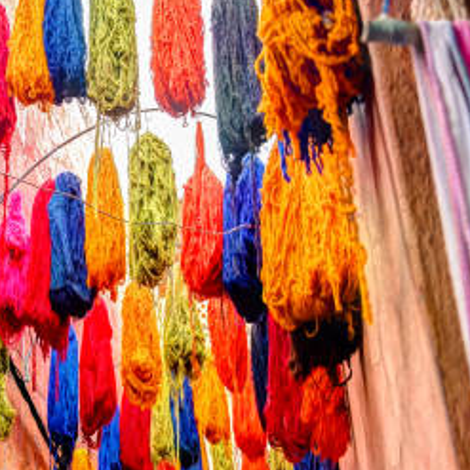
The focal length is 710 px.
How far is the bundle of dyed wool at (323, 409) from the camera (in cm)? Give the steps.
Opposite edges: (321, 367), (331, 461)
Real span ≈ 33.0 cm
Span in the image = sqrt((331 - 321)^2 + (461 - 367)^2) = 95 px
Depth = focal length * real span / span in the image = 710 * 33.0 / 95 = 246.6 cm
